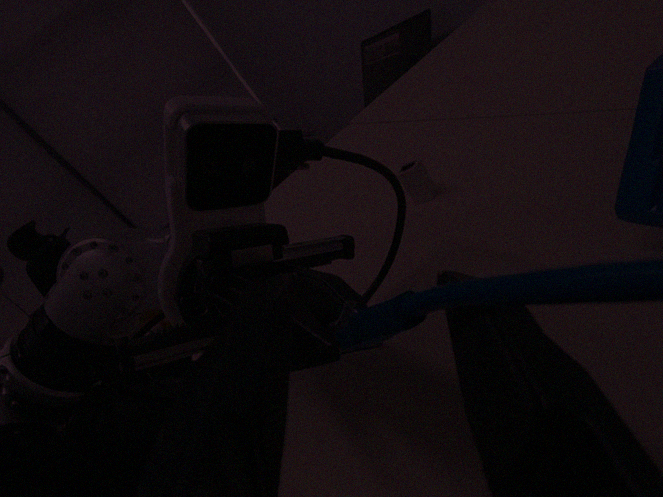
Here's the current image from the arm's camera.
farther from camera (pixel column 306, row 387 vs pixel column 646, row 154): pixel column 306, row 387
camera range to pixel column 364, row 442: 8.5 in
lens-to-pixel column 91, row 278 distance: 9.7 in
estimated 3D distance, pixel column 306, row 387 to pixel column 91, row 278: 6.0 in
